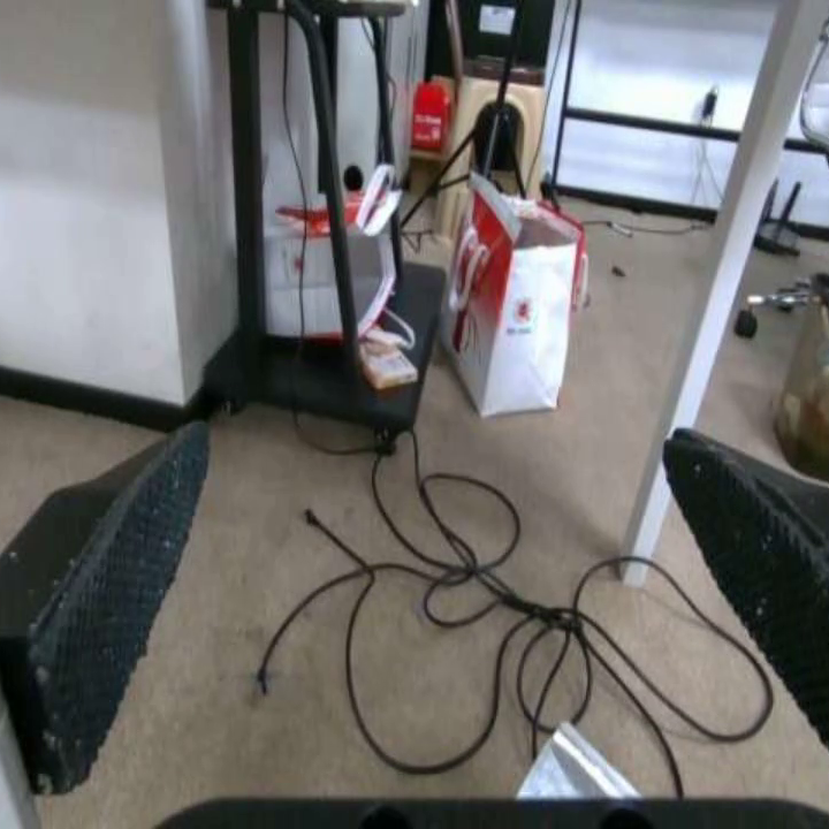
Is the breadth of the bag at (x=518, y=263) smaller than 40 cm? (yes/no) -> Yes
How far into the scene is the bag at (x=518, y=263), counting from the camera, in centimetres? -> 109.5
